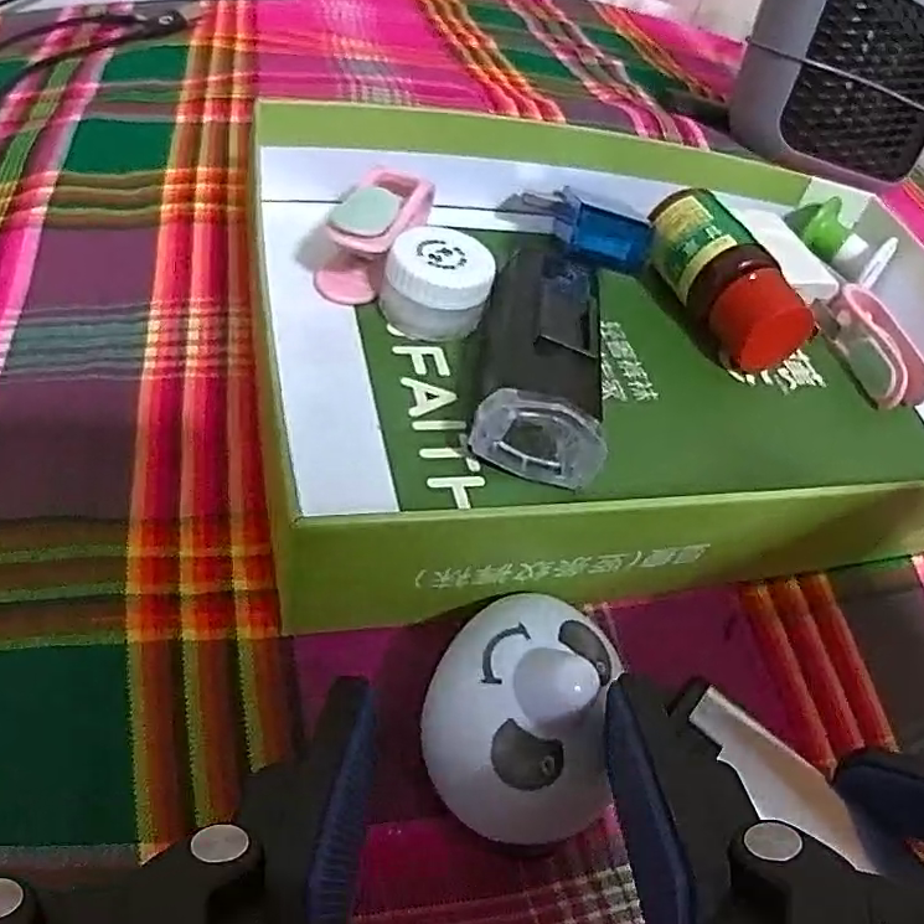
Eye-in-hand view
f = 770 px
> Does moving the red-capped bottle at column 724, row 266 to the image centre require decreasing its x-coordinate?
yes
> If this photo were mirrored by mistake, on which side of the grey fan would the black flashlight appear, right or left?
right
> In standard image coordinates, where y grows downward, which of the white jar or the white egg-shaped gadget has the smaller y value?
the white jar
> Of the left or right border of the picture, which does the green box at column 613, row 551 sit away from?
left
> Which of the grey fan or the black flashlight could the wrist camera touch with a shorter straight move?
the black flashlight
> A helper must lay a rope straight from the camera to one object. Which requires the shortest rope, the grey fan or the white jar?
the white jar
